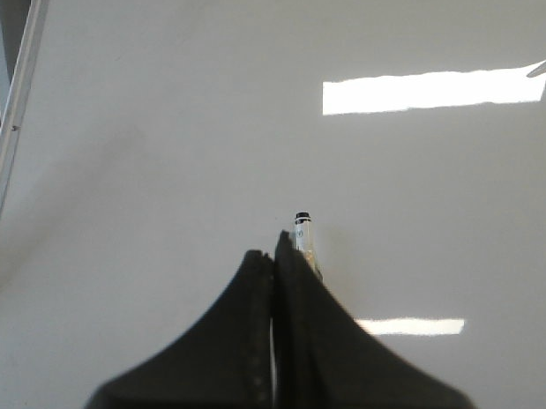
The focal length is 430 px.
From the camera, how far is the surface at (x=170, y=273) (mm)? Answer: ~409mm
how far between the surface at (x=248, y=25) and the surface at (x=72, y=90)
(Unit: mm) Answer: ~213mm
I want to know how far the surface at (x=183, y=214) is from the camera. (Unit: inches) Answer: ~16.9in
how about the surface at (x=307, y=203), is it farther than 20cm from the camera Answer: yes
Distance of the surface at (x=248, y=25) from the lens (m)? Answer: ~0.506m
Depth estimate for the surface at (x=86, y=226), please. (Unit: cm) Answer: ~42.4cm
